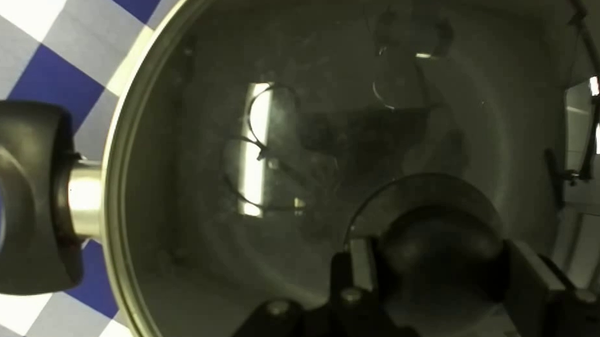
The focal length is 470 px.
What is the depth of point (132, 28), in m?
0.268
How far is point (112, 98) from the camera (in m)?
0.278
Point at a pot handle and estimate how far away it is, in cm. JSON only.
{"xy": [15, 131], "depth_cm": 18.7}
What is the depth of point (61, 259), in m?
0.206
